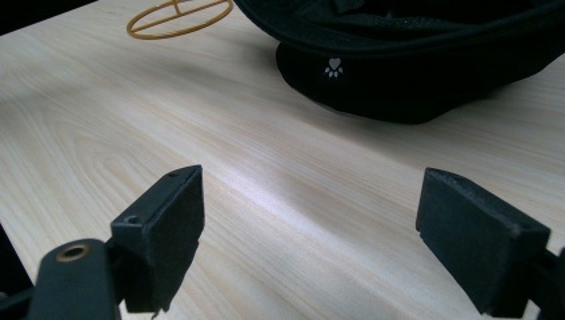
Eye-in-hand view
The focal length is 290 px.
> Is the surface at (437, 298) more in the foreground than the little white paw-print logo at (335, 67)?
yep
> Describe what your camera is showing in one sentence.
A pale wood-grain surface with a black fabric item, apparently a cap, bearing a small paw-print logo at the top, part of a yellow-brown ring-shaped object near it, and two dark gripper fingers in the foreground.
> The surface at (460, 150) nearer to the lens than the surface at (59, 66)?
yep
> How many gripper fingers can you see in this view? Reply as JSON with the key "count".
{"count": 2}
